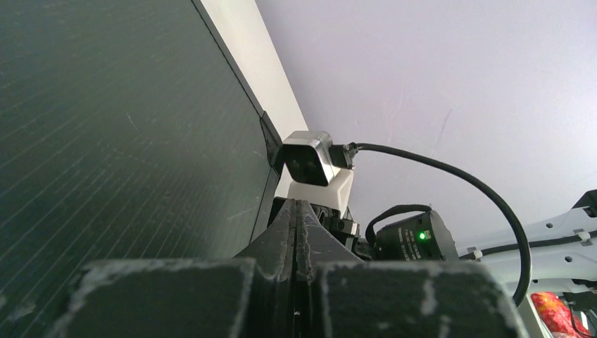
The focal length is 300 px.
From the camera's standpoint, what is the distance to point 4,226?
0.493 ft

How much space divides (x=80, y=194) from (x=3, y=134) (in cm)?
4.8

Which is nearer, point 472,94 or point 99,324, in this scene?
point 99,324

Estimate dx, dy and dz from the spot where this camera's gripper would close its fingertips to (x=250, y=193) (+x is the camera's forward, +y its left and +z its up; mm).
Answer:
(219, 59, -10)

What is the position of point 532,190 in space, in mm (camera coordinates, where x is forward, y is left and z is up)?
(694, -539, -47)

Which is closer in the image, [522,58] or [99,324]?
[99,324]

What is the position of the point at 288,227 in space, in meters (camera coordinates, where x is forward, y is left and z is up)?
(0.106, 0.004, -0.020)

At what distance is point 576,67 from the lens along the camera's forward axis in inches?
23.00

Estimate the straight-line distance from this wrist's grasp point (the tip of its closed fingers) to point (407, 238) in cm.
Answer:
13.9

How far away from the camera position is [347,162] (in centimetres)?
24.2

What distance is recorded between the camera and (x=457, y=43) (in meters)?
0.616

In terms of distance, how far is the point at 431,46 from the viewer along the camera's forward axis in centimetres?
62.9

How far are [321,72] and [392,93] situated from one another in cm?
16.8

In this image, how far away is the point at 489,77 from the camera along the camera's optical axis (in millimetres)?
625

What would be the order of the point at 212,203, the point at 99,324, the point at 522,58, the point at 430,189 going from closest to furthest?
the point at 99,324 < the point at 212,203 < the point at 522,58 < the point at 430,189

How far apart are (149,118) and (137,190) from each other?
0.217 ft

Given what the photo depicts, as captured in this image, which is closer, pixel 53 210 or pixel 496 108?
pixel 53 210

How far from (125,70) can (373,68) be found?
0.544m

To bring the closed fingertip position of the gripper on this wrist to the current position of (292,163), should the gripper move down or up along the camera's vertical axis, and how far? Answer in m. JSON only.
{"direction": "up", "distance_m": 0.024}

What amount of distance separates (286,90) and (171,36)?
324mm

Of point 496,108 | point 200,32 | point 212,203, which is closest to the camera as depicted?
point 212,203

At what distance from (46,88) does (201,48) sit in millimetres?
202

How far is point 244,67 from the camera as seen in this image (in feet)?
1.492

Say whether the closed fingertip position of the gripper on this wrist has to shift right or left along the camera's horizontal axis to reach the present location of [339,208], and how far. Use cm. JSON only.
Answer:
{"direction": "right", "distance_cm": 3.2}

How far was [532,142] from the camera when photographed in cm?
65.4

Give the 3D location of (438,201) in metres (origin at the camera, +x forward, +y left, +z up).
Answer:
(0.748, -0.343, -0.079)

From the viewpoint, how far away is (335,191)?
0.774 feet
